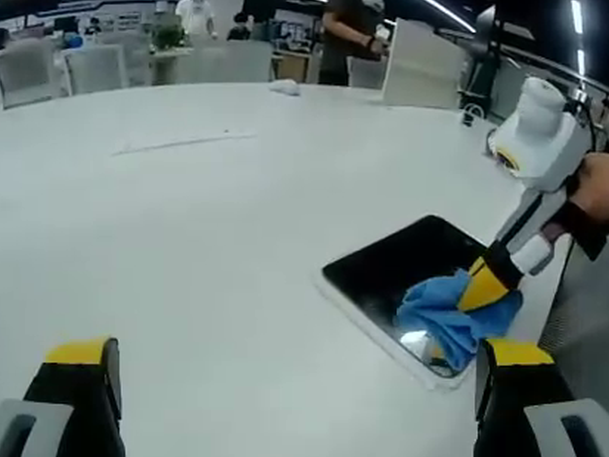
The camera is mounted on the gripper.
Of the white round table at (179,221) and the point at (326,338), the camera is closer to the point at (326,338).
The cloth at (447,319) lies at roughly 0.24 m from the camera.
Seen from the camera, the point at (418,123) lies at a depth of 1.04 m.
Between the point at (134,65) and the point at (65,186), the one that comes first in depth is the point at (65,186).
